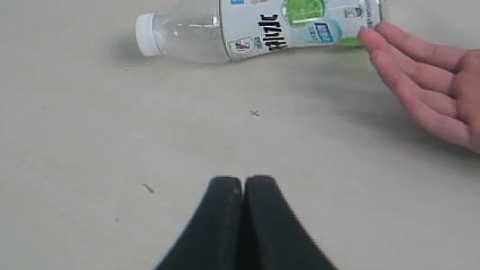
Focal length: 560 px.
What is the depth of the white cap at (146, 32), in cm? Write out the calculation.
Real span ≈ 4.1 cm
Edge pixels: (143, 14), (150, 56)
Span in the image = √((150 - 143)² + (56 - 14)²) = 43 px
Distance = focal length · real span / span in the image = 560 · 4.1 / 43 = 53.4 cm
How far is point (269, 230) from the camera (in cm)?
9.2
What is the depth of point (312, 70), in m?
0.498
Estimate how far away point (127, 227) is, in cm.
41.2
